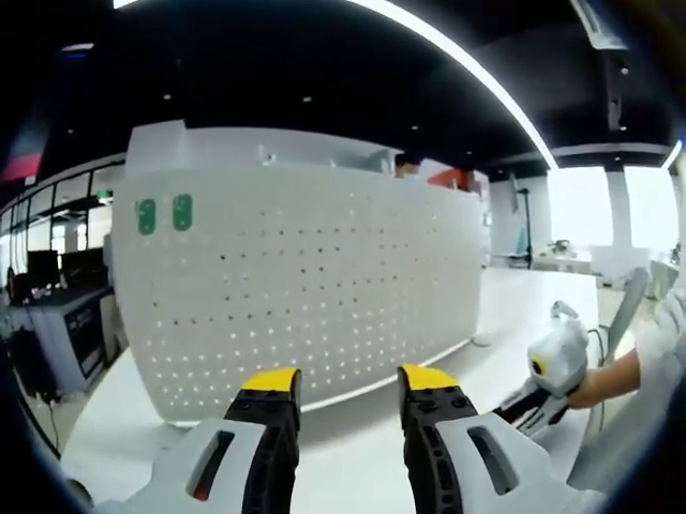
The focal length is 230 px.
### what is distance of point [426, 194] to the camera
Use cm. Just the number.
39

### Point [167, 342] is how far from the camera (cm)? Just the number.
21

### Please tell me the depth of point [254, 267] as seen from the camera. Use cm. Just the number.
27

### how far apart point [254, 267] and point [163, 261]
Use cm. Just the number.
12

### Q: distance between point [167, 342] and point [249, 206] (cm)? Just the number.
21

### Can you tell how far point [249, 206] is from the camera (cm)? Just the number.
26

### Which object lies further away from the lens, point [163, 261] or point [512, 145]?
point [512, 145]

### Give an estimate of the distance between point [426, 194] and point [512, 145]. Use cm. Just the number.
451

